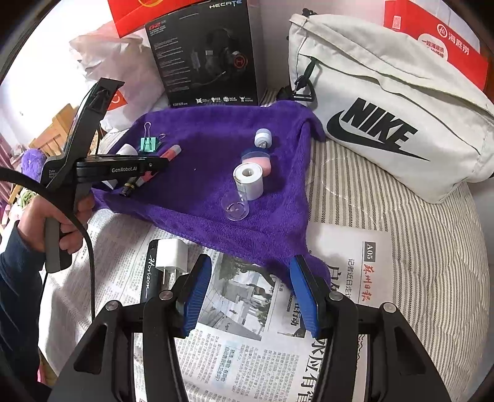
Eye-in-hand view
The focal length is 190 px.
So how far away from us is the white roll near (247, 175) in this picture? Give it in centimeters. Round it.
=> 20 cm
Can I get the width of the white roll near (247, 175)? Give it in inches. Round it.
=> 1 in
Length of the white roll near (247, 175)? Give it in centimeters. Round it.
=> 4 cm
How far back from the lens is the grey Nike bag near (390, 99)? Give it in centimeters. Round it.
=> 15 cm
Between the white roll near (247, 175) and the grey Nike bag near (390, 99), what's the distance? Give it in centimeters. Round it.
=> 19 cm
